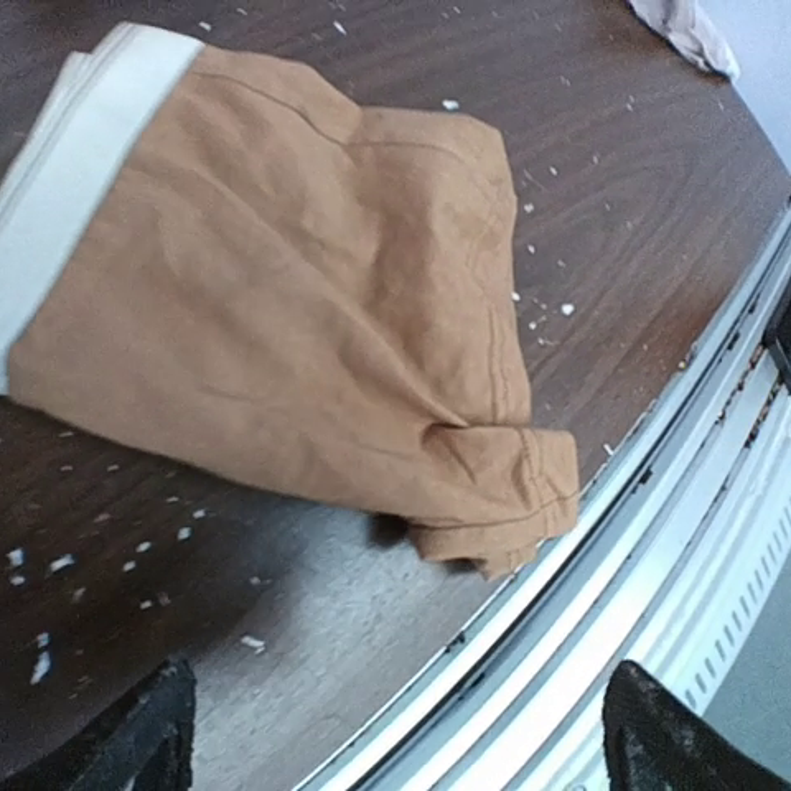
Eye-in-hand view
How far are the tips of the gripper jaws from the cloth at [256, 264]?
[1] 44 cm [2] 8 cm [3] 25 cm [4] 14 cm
4

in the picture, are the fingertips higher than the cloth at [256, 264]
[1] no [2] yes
1

